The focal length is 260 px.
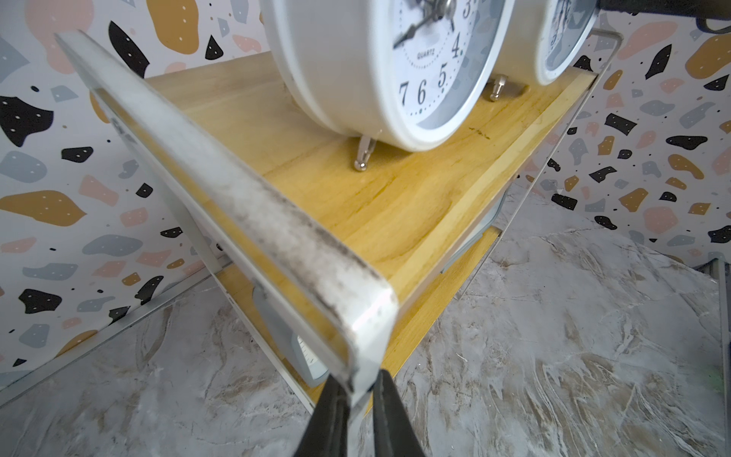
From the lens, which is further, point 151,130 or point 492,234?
point 492,234

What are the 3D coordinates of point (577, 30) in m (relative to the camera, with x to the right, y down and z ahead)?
(0.131, -0.118, 0.155)

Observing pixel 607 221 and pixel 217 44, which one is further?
pixel 607 221

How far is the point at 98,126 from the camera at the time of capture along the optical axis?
28.4 centimetres

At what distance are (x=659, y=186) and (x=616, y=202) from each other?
7.4 centimetres

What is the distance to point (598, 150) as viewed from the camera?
590 mm

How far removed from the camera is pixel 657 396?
37.1 cm

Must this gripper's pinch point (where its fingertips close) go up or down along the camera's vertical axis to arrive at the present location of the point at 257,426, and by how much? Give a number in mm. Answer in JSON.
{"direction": "down", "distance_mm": 171}

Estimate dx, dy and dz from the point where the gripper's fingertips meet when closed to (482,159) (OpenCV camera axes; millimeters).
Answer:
(56, -84, 23)

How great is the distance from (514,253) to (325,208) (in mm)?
547

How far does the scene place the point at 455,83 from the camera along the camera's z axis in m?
0.109

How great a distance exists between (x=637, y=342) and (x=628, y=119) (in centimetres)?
42.2

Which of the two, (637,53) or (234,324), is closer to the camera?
(234,324)

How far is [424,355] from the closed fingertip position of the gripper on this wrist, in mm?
329

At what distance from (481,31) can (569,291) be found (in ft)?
1.753

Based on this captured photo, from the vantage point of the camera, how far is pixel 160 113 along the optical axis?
0.082 m

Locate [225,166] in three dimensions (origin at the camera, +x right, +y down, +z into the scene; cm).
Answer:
(-3.5, -1.7, 6.6)

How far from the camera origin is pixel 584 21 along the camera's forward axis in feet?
0.507

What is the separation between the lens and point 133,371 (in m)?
0.352

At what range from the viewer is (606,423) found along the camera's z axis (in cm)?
34.6

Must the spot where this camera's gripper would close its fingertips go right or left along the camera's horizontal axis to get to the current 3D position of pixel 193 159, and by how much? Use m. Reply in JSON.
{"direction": "left", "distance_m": 0.045}

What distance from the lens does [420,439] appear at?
322 mm

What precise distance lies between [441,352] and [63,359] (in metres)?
0.541

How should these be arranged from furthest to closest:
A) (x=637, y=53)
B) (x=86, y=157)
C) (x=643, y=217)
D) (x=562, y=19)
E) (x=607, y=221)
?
1. (x=607, y=221)
2. (x=643, y=217)
3. (x=637, y=53)
4. (x=86, y=157)
5. (x=562, y=19)

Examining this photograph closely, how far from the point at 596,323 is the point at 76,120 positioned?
76.7 cm

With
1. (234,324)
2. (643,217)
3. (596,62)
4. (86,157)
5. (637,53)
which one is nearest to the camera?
(86,157)

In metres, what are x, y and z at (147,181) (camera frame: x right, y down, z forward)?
(-0.289, -0.071, 0.346)
